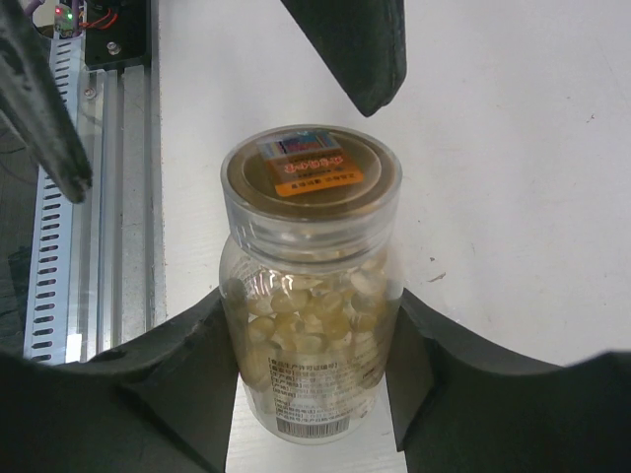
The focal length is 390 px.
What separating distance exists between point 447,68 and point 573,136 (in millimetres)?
134

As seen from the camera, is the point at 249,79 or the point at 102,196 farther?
the point at 249,79

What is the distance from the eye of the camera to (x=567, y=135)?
349 millimetres

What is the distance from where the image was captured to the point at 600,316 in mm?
301

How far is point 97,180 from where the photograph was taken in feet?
1.23

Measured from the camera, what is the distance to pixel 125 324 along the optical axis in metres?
0.33

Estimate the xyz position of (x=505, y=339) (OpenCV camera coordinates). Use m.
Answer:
(0.149, 0.079, 0.301)

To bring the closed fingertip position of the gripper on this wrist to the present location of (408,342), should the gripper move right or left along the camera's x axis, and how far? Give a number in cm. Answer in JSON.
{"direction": "right", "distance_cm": 2.5}

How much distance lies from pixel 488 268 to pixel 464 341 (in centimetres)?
25.8

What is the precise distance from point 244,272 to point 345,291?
0.02 metres

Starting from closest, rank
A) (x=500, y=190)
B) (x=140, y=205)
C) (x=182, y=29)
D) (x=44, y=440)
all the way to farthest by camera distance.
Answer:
(x=44, y=440) < (x=500, y=190) < (x=140, y=205) < (x=182, y=29)

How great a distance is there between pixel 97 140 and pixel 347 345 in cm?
39.7

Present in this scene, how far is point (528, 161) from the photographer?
1.131 feet

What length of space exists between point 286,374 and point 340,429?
3.2cm

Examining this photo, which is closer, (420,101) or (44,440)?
(44,440)

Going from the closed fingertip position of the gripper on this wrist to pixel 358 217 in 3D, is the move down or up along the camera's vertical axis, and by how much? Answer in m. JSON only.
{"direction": "up", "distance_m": 0.022}

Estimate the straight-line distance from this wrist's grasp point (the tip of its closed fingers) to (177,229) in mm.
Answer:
238

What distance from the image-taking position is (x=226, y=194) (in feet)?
0.26

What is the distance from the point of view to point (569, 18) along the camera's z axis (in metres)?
0.39

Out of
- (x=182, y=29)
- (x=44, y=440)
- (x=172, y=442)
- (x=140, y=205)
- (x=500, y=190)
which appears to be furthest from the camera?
(x=182, y=29)

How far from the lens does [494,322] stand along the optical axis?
305 millimetres

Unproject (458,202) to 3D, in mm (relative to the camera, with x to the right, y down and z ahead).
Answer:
(125, -32, 338)

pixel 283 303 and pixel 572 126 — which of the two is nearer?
pixel 283 303

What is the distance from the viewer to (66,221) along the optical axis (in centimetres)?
36.2

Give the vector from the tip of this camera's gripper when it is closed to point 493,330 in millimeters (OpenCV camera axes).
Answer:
(142, 55, 154)

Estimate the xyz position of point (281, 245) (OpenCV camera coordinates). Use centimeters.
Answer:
(-0.7, 0.1, 7.6)

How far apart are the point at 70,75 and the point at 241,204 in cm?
46.3
